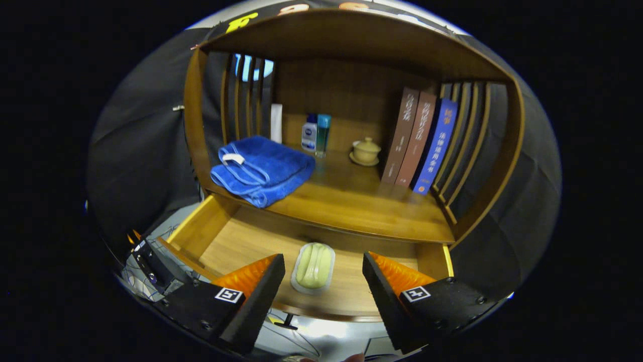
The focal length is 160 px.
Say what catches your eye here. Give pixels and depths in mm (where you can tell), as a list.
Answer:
- soap dish (314, 266)
- open drawer (241, 241): 334 mm
- countertop (361, 201): 329 mm

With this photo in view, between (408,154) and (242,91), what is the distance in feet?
1.489

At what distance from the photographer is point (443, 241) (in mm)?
228

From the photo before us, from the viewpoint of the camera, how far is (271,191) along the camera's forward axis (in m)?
0.291

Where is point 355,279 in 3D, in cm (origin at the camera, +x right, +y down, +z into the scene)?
(6.1, 21.2, 28.0)

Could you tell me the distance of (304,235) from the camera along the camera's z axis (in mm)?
372

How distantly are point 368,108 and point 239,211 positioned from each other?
1.685 feet

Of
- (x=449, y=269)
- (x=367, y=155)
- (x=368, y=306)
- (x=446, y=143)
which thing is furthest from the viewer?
(x=367, y=155)

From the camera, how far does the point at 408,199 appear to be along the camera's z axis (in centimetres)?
33.9

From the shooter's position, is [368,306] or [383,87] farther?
[383,87]

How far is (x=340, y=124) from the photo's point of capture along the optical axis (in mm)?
498

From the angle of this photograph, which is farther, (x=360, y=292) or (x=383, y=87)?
(x=383, y=87)

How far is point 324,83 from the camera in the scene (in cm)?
42.2

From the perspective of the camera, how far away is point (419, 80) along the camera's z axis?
32.7 cm

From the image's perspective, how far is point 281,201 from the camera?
1.015ft

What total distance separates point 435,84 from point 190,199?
1.863m

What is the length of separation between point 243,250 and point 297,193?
0.197 metres

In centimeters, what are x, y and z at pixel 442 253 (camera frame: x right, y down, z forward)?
(22.0, 14.1, 22.5)
